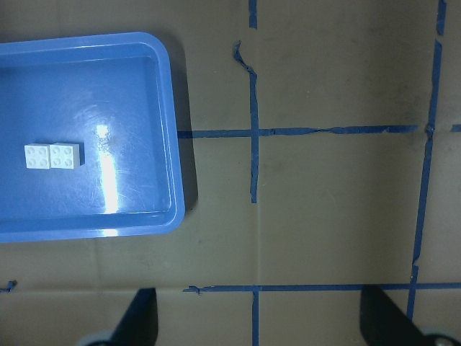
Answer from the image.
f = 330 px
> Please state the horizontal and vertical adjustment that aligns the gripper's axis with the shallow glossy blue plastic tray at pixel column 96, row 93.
The alignment correction needed for the shallow glossy blue plastic tray at pixel column 96, row 93 in the gripper's own frame is 0.196 meters to the left and 0.139 meters up.
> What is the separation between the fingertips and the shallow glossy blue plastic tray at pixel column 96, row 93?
The gap from the gripper tips to the shallow glossy blue plastic tray is around 0.389 meters.
